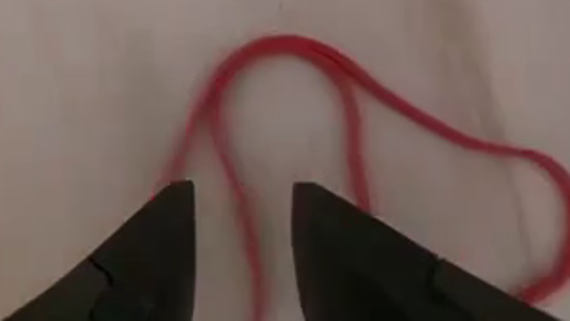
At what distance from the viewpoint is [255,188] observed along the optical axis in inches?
4.68

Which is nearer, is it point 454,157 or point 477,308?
point 477,308

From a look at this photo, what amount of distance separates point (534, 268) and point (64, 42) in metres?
0.100

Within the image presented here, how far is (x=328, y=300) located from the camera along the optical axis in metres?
0.090

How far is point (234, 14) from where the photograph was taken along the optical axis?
0.116 metres

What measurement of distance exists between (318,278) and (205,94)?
0.139 feet

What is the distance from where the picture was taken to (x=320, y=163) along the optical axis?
0.121m

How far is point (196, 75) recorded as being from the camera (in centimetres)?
11.5

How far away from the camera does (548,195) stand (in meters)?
0.129

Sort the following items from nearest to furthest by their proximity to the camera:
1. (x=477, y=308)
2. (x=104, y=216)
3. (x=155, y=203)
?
(x=477, y=308)
(x=155, y=203)
(x=104, y=216)

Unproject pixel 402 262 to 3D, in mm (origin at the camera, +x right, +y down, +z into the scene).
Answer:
(13, 12, 77)

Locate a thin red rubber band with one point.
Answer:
(377, 171)

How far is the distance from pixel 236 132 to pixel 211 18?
0.022 m

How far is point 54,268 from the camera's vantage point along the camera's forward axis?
0.370ft

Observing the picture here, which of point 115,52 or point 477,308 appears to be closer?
point 477,308

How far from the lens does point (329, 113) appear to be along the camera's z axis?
120mm

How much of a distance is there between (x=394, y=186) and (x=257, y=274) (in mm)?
31

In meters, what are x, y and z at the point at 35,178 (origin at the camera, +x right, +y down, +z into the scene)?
(-0.047, 0.004, 0.111)
